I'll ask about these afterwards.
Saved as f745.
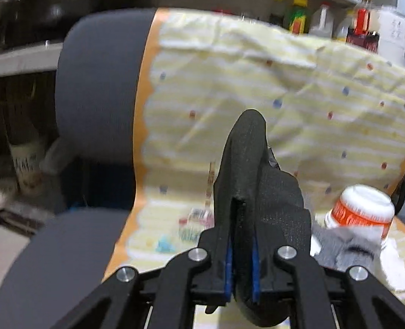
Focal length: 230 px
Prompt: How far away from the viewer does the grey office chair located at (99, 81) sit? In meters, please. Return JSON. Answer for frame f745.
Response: {"result_m": 0.34}

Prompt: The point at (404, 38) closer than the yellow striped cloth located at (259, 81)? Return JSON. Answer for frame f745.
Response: {"result": false}

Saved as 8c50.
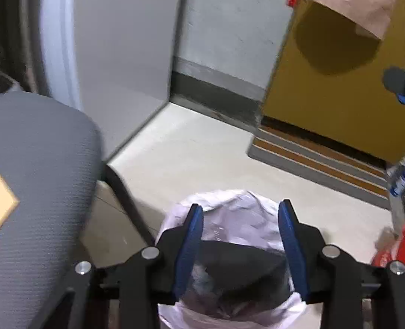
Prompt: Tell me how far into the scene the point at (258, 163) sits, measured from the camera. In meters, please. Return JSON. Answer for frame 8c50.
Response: {"result_m": 0.83}

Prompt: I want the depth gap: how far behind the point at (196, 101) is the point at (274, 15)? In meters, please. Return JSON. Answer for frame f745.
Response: {"result_m": 0.29}

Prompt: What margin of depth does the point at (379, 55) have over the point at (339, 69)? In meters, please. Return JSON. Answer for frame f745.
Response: {"result_m": 0.19}

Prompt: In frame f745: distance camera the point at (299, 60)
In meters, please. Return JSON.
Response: {"result_m": 0.33}

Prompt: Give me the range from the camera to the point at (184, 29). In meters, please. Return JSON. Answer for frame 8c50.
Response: {"result_m": 0.87}

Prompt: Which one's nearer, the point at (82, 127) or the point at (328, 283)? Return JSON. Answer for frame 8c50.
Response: {"result": "point at (328, 283)"}

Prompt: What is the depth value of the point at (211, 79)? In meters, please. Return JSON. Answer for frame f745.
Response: {"result_m": 0.35}

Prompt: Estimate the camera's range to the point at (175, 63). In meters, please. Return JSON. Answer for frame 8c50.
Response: {"result_m": 1.00}

